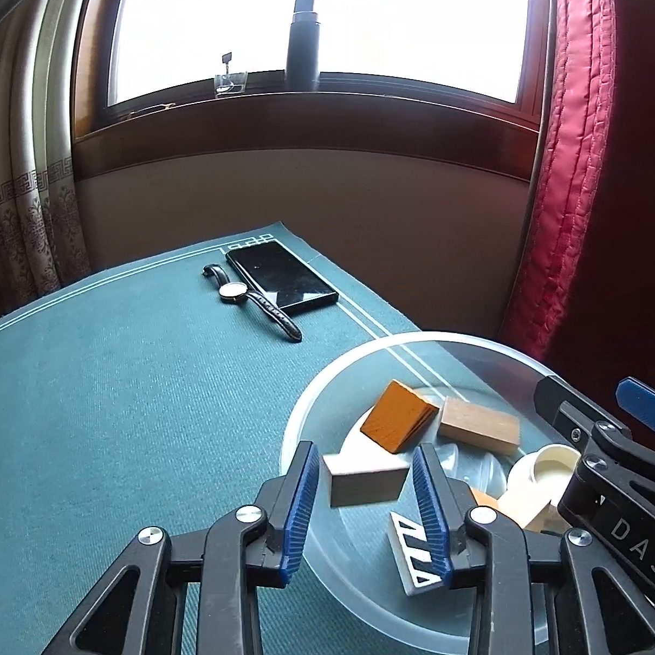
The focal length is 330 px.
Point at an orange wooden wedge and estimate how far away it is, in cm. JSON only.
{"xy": [397, 416], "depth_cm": 21.5}
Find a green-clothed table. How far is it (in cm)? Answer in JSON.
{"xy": [91, 403], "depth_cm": 20.3}
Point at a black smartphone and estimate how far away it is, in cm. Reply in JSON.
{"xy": [281, 276], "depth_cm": 35.3}
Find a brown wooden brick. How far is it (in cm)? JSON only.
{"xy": [479, 424], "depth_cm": 22.0}
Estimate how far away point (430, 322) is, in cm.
75.5
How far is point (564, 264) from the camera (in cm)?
39.9
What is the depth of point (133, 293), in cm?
32.1
